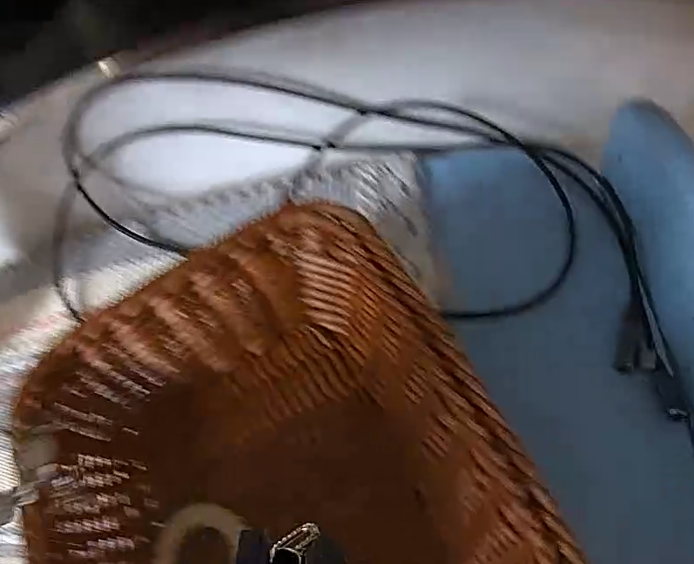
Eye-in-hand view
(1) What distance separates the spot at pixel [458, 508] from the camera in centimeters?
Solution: The camera is 19 cm from the spot at pixel [458, 508].
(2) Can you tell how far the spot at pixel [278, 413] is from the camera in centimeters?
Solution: Roughly 24 cm from the viewpoint.
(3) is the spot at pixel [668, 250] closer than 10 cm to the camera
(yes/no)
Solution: No
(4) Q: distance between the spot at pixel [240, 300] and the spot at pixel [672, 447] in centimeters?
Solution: The distance is about 22 cm.
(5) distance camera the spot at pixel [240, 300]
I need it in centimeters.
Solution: 26 cm, roughly.
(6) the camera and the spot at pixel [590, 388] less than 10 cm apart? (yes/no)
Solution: No
